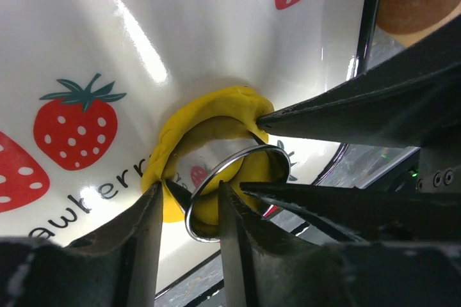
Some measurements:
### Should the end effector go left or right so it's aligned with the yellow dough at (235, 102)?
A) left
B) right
B

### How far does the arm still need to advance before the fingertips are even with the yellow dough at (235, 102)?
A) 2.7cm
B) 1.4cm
A

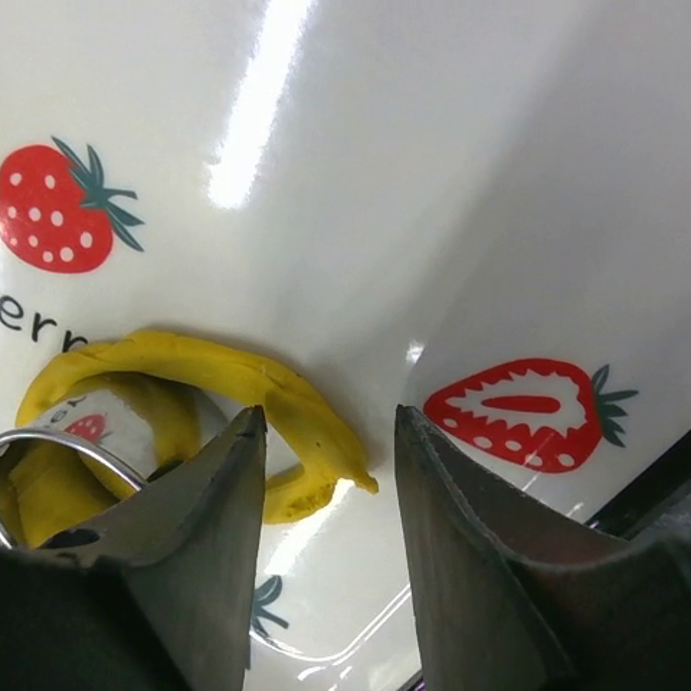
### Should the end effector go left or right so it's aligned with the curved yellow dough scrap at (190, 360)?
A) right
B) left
B

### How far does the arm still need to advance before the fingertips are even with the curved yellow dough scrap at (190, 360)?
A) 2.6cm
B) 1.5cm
B

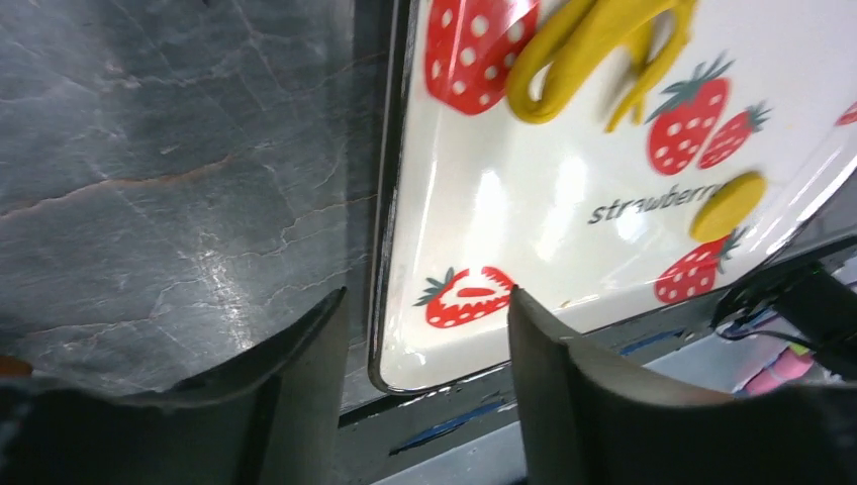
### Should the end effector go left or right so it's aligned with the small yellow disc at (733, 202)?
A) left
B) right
B

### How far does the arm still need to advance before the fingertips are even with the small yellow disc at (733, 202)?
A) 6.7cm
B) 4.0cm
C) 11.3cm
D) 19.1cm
C

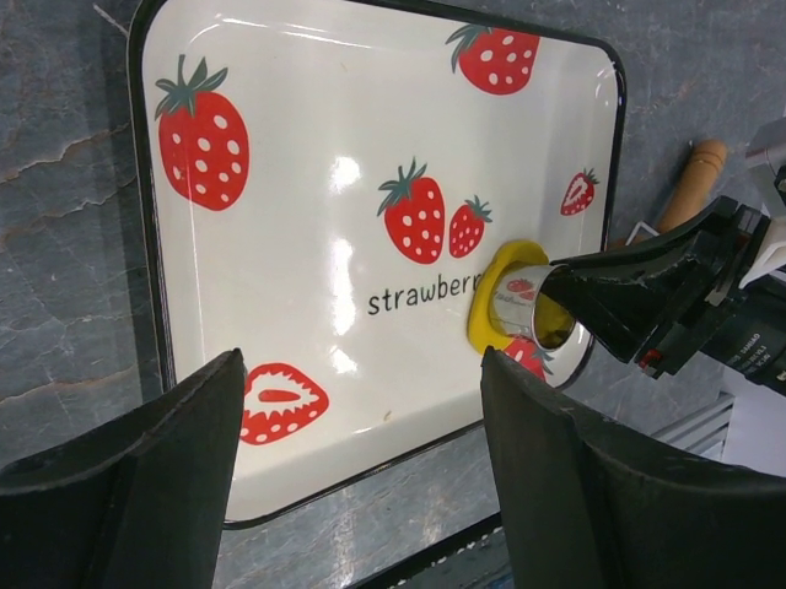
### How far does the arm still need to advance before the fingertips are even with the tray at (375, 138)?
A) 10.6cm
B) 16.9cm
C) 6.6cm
B

